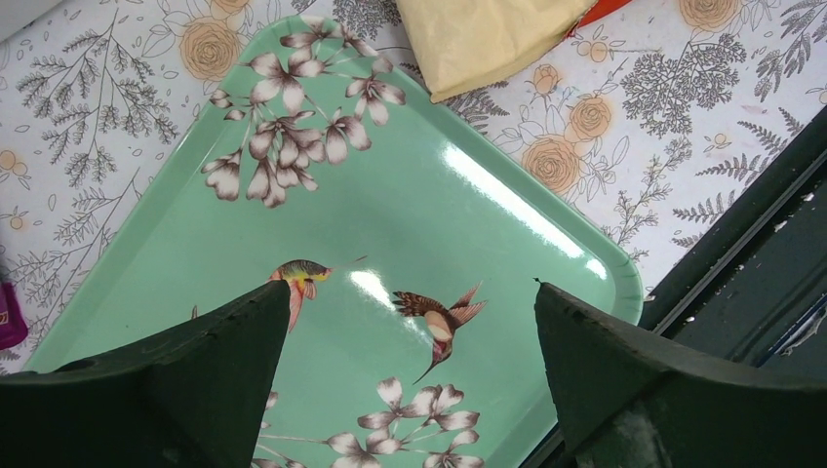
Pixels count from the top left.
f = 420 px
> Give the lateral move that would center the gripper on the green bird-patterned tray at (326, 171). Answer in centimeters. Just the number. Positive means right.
-5.7
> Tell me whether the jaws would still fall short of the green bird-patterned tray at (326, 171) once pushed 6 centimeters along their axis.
Yes.
